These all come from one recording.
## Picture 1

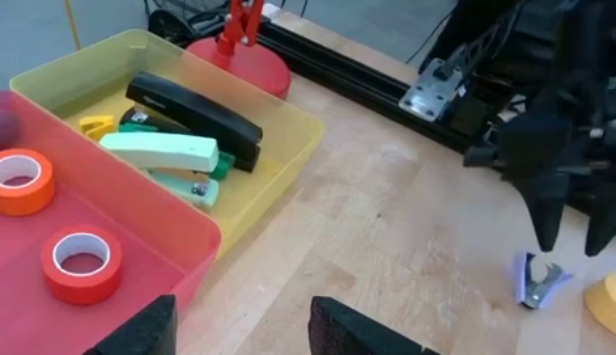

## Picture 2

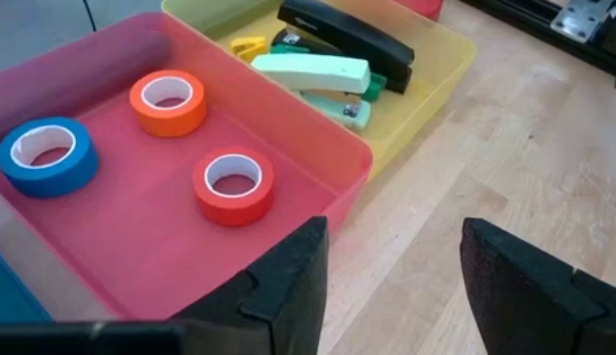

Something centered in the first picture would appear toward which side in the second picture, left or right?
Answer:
Right.
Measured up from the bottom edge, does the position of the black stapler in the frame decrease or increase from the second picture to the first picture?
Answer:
Decrease.
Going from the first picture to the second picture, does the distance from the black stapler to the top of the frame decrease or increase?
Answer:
Decrease.
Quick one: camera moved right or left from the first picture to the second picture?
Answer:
Left.
